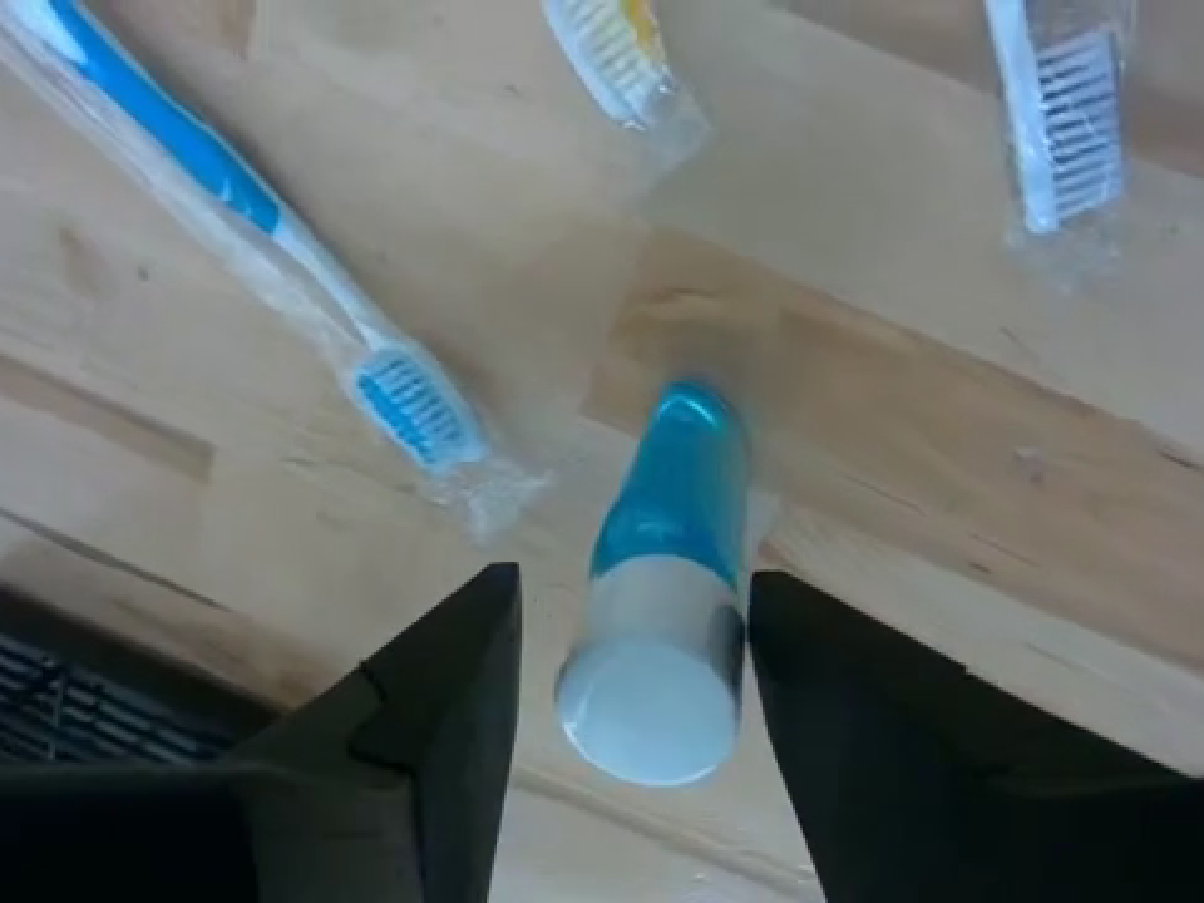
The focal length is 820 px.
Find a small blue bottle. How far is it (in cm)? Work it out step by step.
Position in the image: (658, 588)
Endpoints: (592, 561), (747, 604)
Size in pixels = sqrt((747 - 592)**2 + (604 - 561)**2) = 161 px
Actual size ~ 2.1 cm
Distance = focal length * actual size / size in pixels = 820 * 2.1 / 161 = 10.7 cm
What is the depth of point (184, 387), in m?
0.195
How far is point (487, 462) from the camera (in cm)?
18.7
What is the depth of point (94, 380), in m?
0.198
